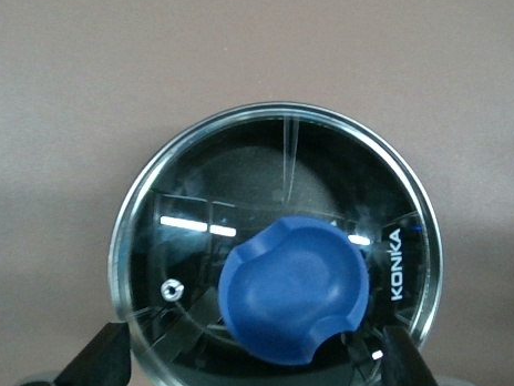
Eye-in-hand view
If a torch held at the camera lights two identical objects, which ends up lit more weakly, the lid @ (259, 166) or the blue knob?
The lid
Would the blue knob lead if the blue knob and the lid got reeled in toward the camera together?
Yes
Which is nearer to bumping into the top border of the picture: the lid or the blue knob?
The lid
